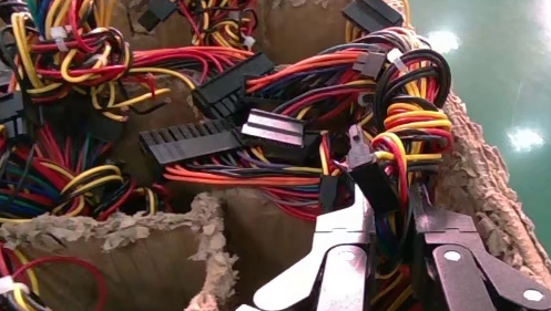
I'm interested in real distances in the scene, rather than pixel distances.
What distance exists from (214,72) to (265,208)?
8.6 cm

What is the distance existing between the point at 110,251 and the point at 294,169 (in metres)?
0.077

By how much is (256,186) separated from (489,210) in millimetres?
90

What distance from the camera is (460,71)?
180.8 cm

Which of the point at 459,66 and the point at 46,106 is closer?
the point at 46,106

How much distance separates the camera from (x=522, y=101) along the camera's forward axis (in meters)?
1.665

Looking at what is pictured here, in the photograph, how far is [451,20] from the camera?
209.3 centimetres

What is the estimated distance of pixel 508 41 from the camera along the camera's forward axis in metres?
1.955

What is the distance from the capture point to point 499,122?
159.0 cm

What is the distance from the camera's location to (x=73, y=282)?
20.2cm

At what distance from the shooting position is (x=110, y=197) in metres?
0.228

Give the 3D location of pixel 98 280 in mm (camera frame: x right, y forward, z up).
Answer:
(-69, 202, -50)

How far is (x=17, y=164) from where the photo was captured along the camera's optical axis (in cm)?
21.3

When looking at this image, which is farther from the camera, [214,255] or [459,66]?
[459,66]

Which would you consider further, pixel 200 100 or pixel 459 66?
pixel 459 66

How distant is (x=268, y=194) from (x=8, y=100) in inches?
4.22

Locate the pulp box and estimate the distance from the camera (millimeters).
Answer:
(487, 185), 168 millimeters

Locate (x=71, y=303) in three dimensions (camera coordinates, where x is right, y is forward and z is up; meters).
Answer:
(-0.082, 0.208, -0.061)
